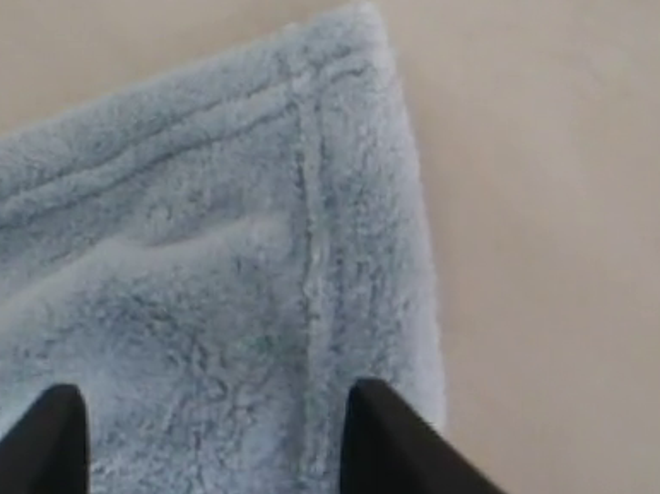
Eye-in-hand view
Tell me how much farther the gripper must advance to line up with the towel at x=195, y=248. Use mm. Approx. 58mm
